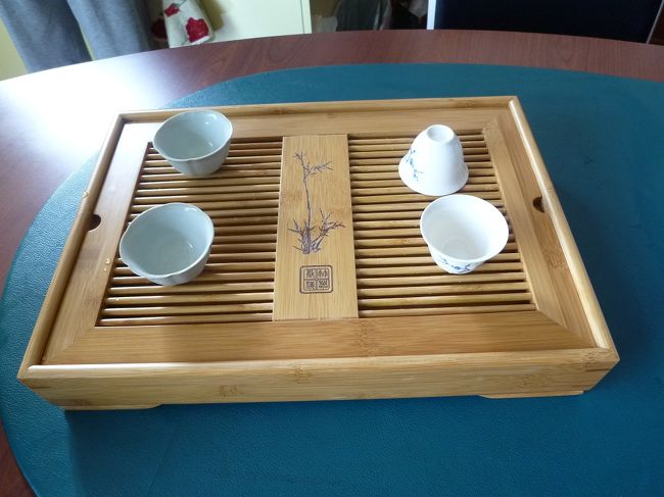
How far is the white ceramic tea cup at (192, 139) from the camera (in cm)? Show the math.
Edges: (152, 143), (230, 143)
Real span ≈ 6.9 cm
Apparent span = 230 - 152 = 78 px
Focal length ≈ 480 px
Depth = focal length · real span / apparent span = 480 · 6.9 / 78 = 42.5 cm
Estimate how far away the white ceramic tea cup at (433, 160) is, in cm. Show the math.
Edges: (433, 124), (433, 196)
Real span ≈ 6.1 cm
Apparent span = 196 - 124 = 72 px
Depth = focal length · real span / apparent span = 480 · 6.1 / 72 = 40.7 cm
